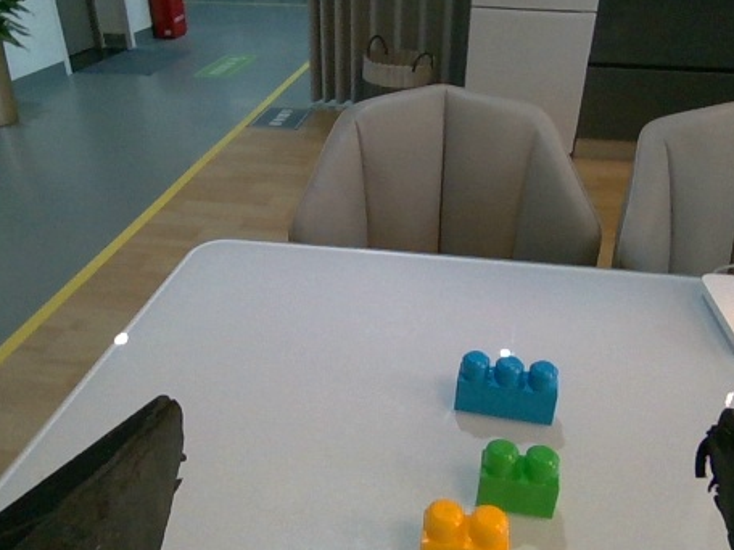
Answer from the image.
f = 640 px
Estimate the camera's range to the yellow block. Write "none" for anything that's not in the picture.
Answer:
approximately 44.5 centimetres
is the spot at (147, 463) behind the spot at (702, 217) depth-wise
Yes or no?
Answer:
no
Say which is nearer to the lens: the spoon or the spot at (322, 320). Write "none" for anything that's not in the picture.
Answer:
none
